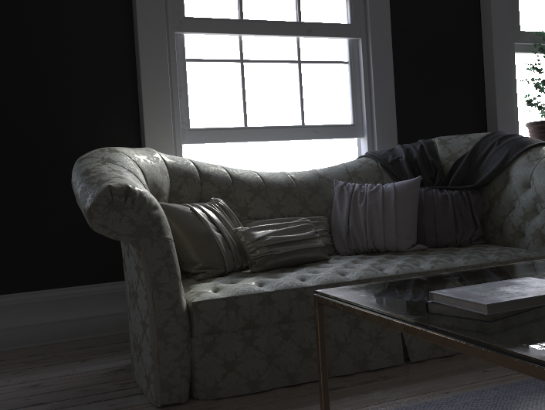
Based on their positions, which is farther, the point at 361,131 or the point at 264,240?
the point at 361,131

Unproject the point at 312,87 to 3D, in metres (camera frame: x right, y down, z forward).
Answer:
(0.29, -0.84, 4.88)

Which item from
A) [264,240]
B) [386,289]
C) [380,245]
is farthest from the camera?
[380,245]

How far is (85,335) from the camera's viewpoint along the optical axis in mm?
4344

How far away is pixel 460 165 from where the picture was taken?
4211mm

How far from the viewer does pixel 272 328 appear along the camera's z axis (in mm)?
3068

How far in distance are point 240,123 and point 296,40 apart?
2.40 feet

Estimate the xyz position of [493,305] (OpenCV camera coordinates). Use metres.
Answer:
(0.48, 0.22, 1.46)

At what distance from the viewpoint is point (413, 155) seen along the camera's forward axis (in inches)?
173

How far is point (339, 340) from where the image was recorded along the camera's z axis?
3137mm

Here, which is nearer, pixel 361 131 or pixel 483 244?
pixel 483 244

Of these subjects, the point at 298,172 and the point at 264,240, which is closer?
the point at 264,240

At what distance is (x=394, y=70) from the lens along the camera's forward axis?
5.15 m

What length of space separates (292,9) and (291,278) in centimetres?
229

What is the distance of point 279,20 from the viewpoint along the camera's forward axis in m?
4.72

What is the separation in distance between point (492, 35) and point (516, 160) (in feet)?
5.64

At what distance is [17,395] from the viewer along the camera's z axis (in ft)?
10.6

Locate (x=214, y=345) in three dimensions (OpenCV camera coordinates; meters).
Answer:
(-0.24, 0.60, 2.97)

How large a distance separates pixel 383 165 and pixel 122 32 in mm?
1876

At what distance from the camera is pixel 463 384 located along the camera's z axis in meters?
2.87

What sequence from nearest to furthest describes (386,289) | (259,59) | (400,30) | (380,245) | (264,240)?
(386,289)
(264,240)
(380,245)
(259,59)
(400,30)

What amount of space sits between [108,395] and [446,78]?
355cm

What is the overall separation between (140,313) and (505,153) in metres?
2.37
